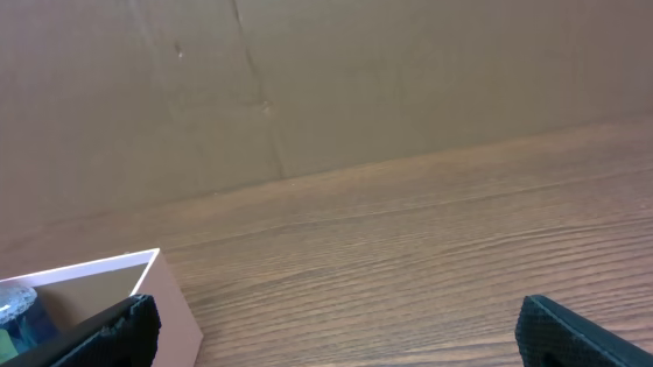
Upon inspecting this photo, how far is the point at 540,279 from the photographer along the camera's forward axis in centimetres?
33.2

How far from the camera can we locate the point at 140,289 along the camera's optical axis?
27.2 centimetres

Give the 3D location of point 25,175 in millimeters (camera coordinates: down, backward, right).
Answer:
(-14, -647, -513)

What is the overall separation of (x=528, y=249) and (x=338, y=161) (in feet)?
1.097

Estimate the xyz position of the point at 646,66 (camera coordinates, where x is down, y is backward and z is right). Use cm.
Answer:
(-17.7, -55.8, 48.5)

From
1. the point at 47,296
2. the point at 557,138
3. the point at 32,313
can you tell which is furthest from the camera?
the point at 557,138

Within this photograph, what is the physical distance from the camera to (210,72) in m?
0.570

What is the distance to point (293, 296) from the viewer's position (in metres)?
0.382

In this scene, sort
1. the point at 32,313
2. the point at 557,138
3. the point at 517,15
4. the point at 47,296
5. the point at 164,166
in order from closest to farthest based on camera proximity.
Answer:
the point at 32,313 < the point at 47,296 < the point at 517,15 < the point at 557,138 < the point at 164,166

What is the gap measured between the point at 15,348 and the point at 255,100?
0.412 metres

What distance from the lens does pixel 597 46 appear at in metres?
0.546

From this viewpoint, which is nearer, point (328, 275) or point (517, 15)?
point (328, 275)

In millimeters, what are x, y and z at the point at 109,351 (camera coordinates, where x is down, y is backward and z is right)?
(34, -78, -44)

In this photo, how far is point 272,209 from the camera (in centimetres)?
56.0

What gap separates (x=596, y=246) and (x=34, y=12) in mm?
756

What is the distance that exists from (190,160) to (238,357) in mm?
390

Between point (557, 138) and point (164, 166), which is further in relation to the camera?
point (164, 166)

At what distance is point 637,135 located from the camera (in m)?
0.528

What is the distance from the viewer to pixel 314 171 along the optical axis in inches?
25.26

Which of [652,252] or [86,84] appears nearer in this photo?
[652,252]

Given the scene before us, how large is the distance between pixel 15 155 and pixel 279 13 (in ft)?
1.638

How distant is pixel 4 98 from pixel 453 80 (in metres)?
0.694

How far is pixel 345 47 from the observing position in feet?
1.813
